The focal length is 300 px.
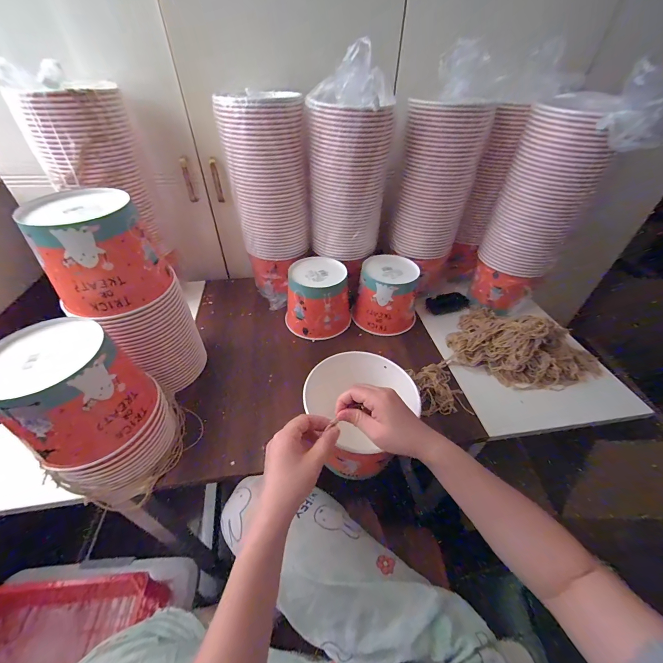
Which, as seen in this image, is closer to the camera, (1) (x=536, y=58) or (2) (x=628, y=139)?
(2) (x=628, y=139)

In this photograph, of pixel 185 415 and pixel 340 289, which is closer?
pixel 185 415

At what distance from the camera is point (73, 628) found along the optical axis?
0.66 m

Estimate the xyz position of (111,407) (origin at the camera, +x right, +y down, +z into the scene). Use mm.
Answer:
(-291, 101, 391)

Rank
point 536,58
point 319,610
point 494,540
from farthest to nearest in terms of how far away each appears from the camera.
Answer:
point 536,58
point 319,610
point 494,540

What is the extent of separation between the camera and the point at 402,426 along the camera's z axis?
0.33 m

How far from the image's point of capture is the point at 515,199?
66.9cm

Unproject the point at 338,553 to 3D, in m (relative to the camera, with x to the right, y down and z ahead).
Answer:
(0.009, 0.311, 0.415)

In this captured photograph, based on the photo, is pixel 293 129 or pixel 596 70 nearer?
pixel 293 129

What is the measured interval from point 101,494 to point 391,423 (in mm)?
453

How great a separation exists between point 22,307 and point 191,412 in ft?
2.69

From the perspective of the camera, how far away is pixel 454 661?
1.234 feet

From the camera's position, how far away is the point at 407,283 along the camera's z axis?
0.68 meters

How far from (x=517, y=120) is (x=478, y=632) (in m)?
0.87

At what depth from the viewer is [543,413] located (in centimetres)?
62.4

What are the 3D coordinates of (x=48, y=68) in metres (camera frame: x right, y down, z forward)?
(-0.479, -0.445, 0.502)

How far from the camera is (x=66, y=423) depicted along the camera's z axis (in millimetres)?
360

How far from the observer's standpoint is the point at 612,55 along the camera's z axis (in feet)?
2.00

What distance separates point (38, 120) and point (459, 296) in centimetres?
95.4

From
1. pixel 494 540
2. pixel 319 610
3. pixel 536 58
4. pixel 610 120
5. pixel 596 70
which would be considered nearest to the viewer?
pixel 494 540

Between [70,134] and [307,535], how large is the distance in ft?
2.48

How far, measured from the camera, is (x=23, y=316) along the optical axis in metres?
0.93

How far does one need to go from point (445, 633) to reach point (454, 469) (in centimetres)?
24.5
